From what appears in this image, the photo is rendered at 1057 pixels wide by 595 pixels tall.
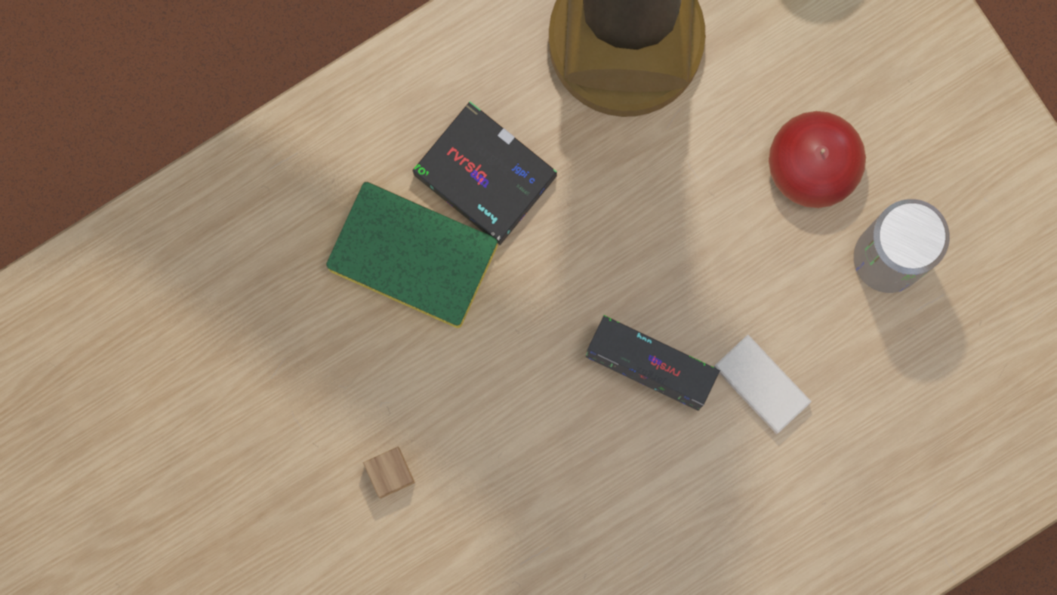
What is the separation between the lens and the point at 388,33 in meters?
2.098

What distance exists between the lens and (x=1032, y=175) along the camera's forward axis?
6.845 feet

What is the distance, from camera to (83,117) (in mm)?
3015

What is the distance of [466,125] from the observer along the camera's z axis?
2062 millimetres

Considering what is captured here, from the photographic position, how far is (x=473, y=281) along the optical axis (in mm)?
2053

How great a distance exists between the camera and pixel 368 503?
2.063 m

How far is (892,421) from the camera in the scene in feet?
6.785

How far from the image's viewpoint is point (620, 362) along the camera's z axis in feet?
6.559

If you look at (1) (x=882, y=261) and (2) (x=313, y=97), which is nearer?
(1) (x=882, y=261)

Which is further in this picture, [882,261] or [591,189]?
[591,189]

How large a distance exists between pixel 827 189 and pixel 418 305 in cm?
30.9

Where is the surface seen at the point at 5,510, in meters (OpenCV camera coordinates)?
(-0.385, 0.157, 2.063)

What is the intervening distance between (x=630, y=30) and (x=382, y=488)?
392 mm

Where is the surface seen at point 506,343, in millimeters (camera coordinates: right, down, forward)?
(-16, 34, 2075)

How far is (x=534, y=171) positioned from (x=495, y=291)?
0.311ft

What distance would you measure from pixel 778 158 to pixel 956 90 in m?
0.158

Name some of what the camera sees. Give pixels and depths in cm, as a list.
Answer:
- sponge (411, 254): 205.5 cm
- block (762, 384): 205.3 cm
